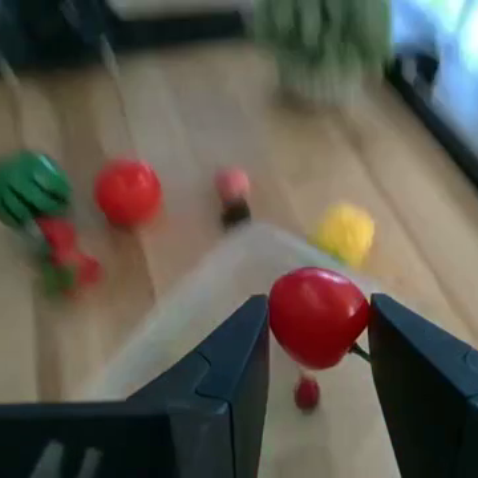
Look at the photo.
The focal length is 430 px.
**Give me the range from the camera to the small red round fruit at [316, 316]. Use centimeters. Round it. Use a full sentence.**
From the viewpoint of this photo, the small red round fruit at [316, 316] is 10 centimeters away.

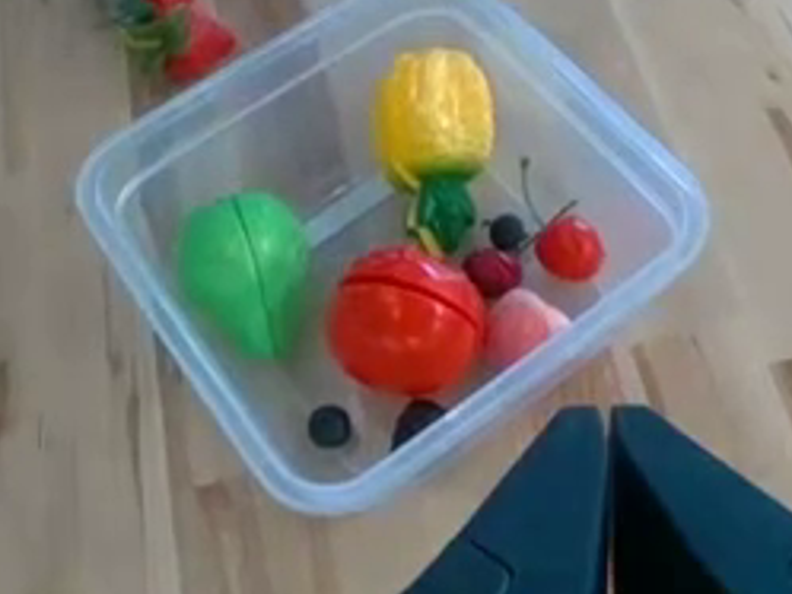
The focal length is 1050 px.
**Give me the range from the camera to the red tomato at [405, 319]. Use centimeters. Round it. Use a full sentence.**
From the viewpoint of this photo, the red tomato at [405, 319] is 35 centimeters away.

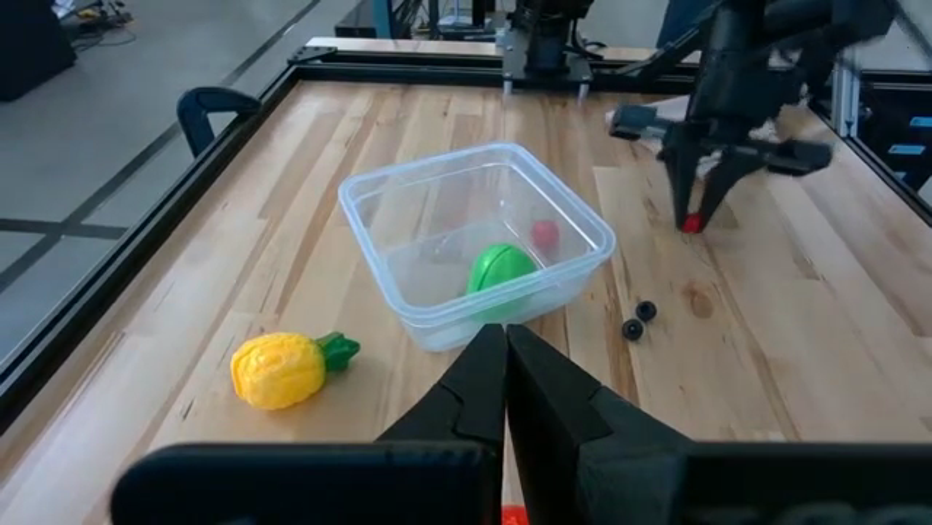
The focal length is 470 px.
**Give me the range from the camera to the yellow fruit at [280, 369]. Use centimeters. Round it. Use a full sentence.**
From the viewpoint of this photo, the yellow fruit at [280, 369] is 29 centimeters away.

